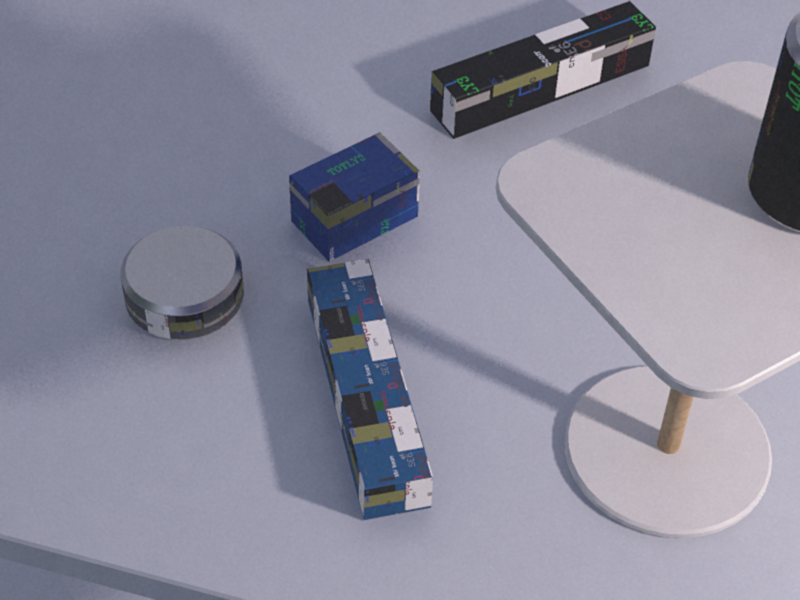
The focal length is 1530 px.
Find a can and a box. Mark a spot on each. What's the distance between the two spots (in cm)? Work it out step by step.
Can: at (182, 282), depth ≈ 106.3 cm
Box: at (354, 196), depth ≈ 110.0 cm
Offset across the image ≈ 13.4 cm
Depth offset = 110.0 − 106.3 = 3.7 cm
Total distance = √(offset across the image² + depth offset²) = √(13.4² + 3.7²) = 13.9 cm
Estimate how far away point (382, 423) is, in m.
0.985
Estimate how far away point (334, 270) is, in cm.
107.1
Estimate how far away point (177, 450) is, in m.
1.013
